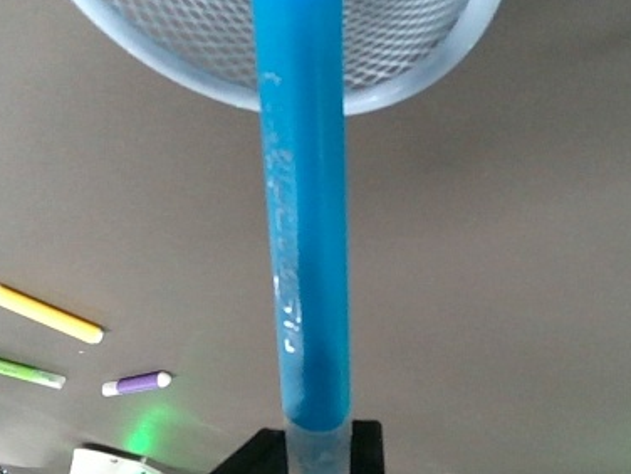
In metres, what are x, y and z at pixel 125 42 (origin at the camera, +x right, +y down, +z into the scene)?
(-0.039, -0.040, 0.135)

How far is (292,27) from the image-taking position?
9.9 cm

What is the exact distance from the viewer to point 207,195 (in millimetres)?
372

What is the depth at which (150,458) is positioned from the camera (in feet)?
3.557

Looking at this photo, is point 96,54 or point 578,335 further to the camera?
point 578,335

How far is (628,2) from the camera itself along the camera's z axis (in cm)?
21.1

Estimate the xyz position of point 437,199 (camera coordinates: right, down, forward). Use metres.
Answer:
(0.061, -0.019, 0.324)

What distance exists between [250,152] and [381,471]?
221 mm

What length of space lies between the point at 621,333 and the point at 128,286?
354mm

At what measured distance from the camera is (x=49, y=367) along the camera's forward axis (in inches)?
29.82

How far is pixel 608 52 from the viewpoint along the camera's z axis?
22.8 centimetres

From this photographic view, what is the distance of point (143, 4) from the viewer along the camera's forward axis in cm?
13.6

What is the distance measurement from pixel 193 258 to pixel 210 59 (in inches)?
12.17

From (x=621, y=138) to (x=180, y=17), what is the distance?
0.640 ft

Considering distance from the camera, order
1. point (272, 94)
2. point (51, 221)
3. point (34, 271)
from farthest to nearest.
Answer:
point (34, 271)
point (51, 221)
point (272, 94)

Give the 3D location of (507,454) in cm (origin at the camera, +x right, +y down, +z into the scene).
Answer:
(19.0, 21.5, 63.3)

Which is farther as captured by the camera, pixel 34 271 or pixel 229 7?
pixel 34 271

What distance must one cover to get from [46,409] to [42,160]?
2.243 feet

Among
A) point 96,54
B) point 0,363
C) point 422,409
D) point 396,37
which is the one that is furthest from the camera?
point 0,363

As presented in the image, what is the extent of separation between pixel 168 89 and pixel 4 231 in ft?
0.793

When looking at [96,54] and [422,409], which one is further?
[422,409]

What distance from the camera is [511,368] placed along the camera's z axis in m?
0.469

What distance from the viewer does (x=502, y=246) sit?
1.128 feet
